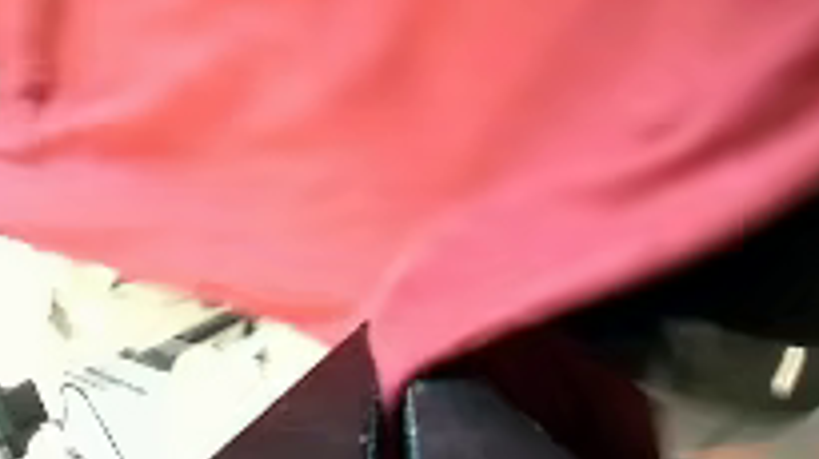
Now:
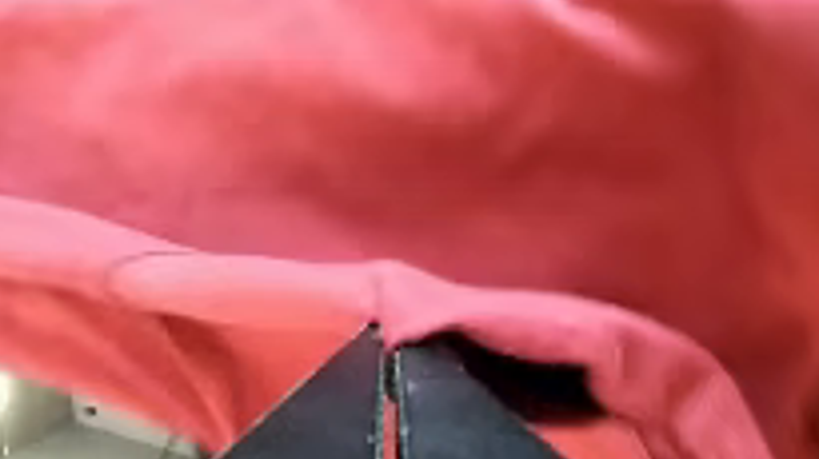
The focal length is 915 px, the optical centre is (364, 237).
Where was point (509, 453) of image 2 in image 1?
on the gripper
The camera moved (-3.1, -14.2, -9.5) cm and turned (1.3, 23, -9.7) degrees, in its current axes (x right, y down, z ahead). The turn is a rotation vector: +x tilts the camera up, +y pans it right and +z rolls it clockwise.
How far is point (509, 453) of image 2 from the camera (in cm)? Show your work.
Match in image 1: it moves with the camera, so can't triangulate
Depth ≈ 11.5 cm
